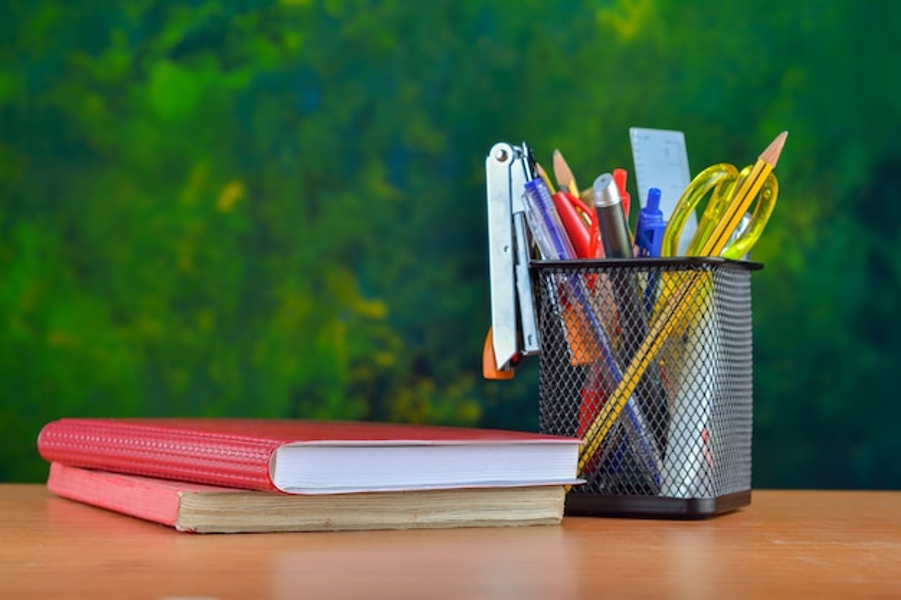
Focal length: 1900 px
**Pick the farther one: the transparent ruler or the red notebook at column 310, row 453.**
the transparent ruler

**Has the black mesh pencil holder got more than 100 cm of space between it and the camera?**
no

**how far is the red notebook at column 310, row 453 from the black mesh pencil holder at column 649, row 382 in real life**
15.0 cm

**How much distance separates the camera from the yellow pencil at column 744, row 197?**
74.5 cm

**the camera and the silver stapler more than 40 cm apart?**
yes

**Would you say the spot at column 55, row 438 sits under 120 cm away from the camera?**
yes

